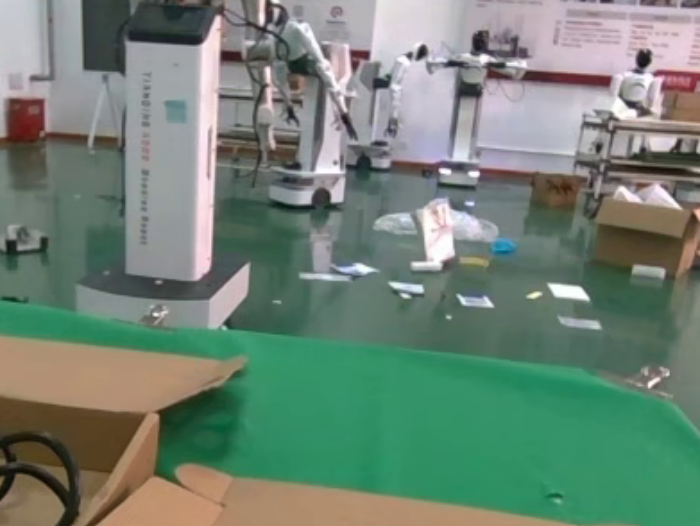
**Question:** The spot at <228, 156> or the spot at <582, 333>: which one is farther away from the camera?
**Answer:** The spot at <228, 156>

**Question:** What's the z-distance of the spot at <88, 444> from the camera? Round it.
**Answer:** Approx. 48 centimeters

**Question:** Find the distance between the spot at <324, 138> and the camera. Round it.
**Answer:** Approx. 586 centimeters

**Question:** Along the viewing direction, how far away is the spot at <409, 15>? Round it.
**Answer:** Approx. 667 centimeters

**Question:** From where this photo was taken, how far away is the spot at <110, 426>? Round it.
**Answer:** Approx. 48 centimeters

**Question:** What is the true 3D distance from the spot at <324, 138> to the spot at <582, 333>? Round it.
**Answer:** Approx. 309 centimeters

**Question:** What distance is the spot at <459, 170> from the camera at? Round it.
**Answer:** Approx. 667 centimeters

